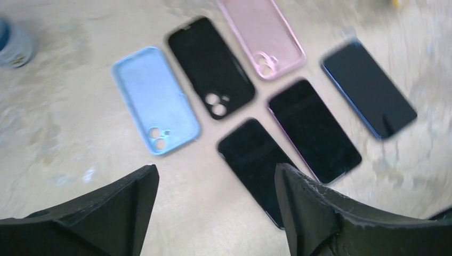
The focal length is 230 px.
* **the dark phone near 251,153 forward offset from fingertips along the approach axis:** 0.11 metres
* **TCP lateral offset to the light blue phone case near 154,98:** left 0.10 metres
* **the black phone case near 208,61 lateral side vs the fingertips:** left
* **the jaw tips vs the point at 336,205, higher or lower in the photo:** higher
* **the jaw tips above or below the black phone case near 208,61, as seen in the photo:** below
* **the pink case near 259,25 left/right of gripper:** right
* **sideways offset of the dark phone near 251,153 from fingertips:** right 0.04 metres
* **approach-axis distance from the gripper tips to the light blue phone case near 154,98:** 0.17 metres
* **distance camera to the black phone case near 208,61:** 0.33 metres
